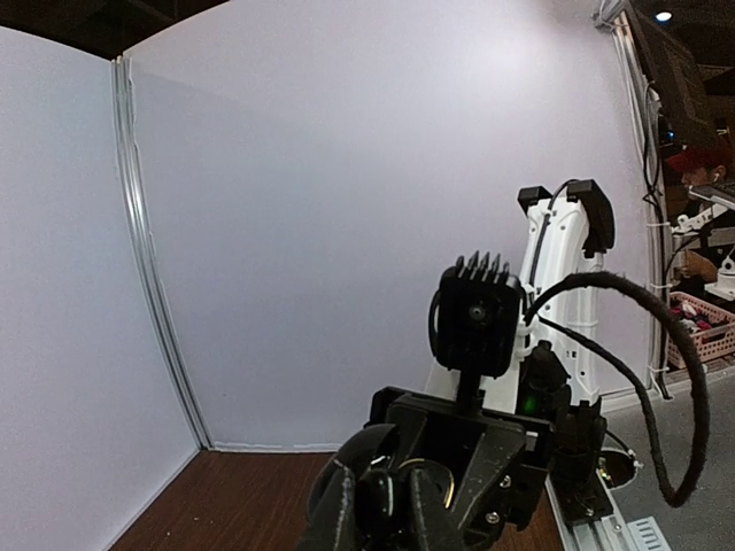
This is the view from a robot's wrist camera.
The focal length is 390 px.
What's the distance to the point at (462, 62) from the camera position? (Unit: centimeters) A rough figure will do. Close to 59 centimeters.
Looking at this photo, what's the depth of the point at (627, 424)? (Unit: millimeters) About 558 millimeters.
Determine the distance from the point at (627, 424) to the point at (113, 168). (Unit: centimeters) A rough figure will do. Looks like 115 centimeters.
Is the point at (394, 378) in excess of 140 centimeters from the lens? no
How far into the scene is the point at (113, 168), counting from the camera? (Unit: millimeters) Depth: 689 millimeters.
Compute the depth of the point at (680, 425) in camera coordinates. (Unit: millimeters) 496 millimeters, roughly.
